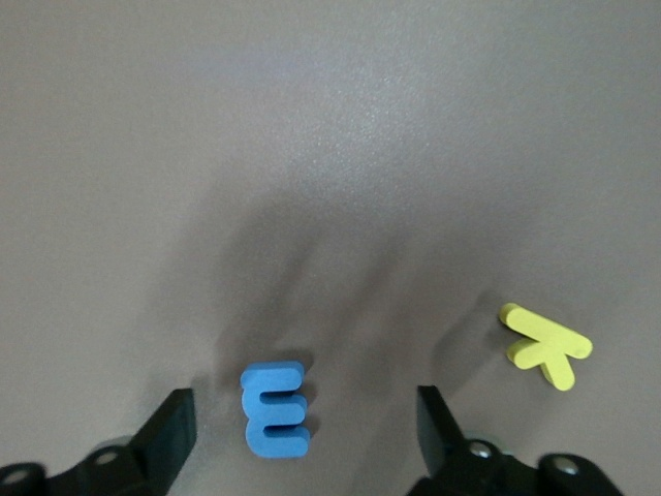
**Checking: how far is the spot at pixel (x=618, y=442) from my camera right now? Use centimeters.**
15.6

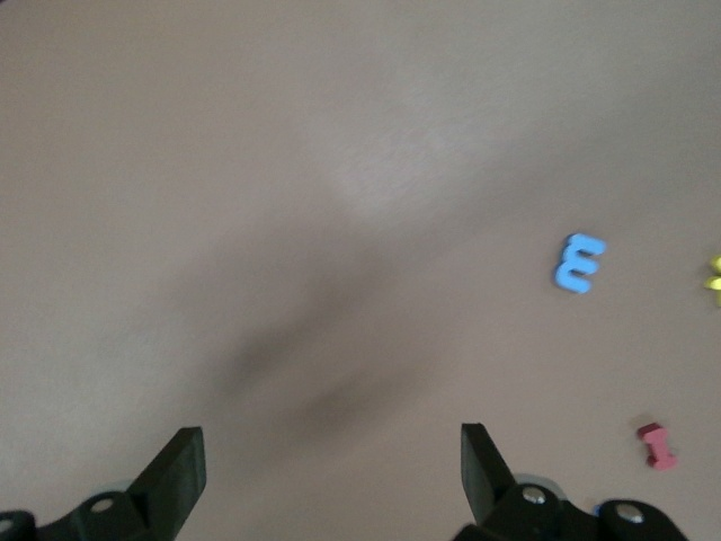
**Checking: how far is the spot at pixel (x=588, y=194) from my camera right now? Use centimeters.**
29.1

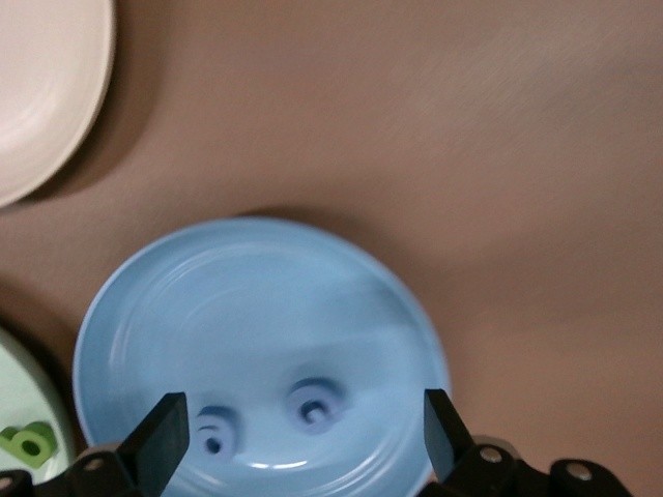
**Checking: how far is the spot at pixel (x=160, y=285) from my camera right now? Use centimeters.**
21.2

